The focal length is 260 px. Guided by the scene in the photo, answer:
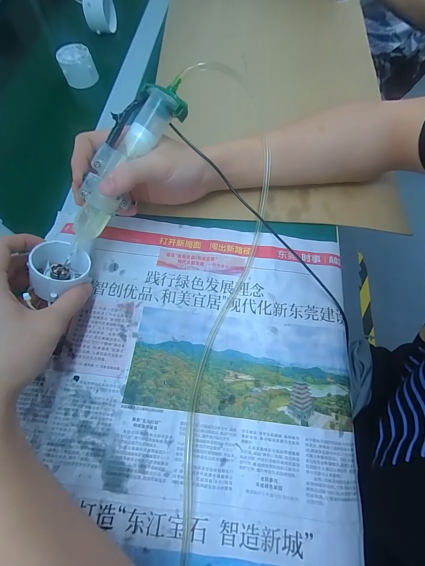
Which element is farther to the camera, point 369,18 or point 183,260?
point 369,18

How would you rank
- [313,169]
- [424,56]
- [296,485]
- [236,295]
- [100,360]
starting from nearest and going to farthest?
[296,485] → [100,360] → [236,295] → [313,169] → [424,56]

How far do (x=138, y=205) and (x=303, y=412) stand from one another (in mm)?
282

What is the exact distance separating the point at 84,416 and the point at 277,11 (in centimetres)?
72.5

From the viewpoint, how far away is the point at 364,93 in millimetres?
495

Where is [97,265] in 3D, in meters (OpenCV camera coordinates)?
(-0.128, -0.020, 0.295)

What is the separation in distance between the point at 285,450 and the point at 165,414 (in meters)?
0.111

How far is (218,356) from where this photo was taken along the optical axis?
10.33 inches

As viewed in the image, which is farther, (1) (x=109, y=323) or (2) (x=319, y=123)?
(2) (x=319, y=123)

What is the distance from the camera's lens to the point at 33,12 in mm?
1001

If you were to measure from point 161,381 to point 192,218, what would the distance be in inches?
7.39

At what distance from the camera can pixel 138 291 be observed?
286 millimetres

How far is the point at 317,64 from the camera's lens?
1.590 feet

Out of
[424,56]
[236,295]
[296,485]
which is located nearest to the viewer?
[296,485]

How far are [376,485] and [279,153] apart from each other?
0.428 meters

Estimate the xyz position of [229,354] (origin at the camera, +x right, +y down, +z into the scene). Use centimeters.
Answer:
(1.7, 7.1, 26.3)

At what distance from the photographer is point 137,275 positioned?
29.2 centimetres

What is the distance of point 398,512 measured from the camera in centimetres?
31.1

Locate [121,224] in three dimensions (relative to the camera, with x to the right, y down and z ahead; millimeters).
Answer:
(-108, -70, 312)

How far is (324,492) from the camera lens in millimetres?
218

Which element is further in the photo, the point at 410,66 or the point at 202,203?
the point at 410,66

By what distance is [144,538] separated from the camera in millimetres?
206

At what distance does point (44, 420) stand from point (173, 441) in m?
0.118
